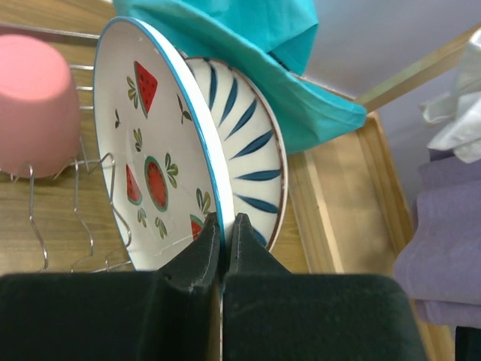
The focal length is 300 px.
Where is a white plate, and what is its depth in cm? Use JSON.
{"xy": [243, 114], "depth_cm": 21.9}
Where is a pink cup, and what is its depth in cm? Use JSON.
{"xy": [39, 97], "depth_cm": 19.3}
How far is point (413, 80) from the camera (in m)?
0.403
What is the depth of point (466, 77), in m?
0.266
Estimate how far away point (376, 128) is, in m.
0.581
